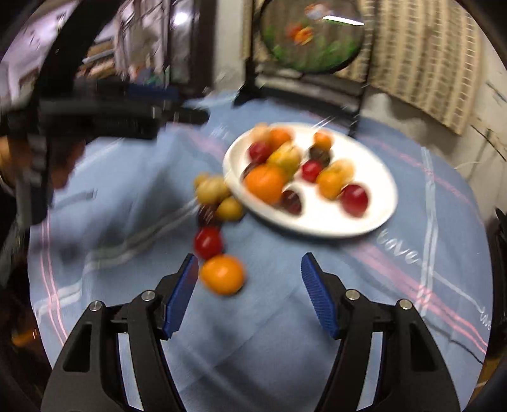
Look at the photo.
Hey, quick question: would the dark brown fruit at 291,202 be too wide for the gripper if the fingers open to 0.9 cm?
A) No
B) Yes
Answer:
B)
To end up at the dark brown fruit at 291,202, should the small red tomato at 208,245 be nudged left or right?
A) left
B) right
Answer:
B)
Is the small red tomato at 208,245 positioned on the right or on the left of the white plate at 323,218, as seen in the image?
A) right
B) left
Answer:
B)
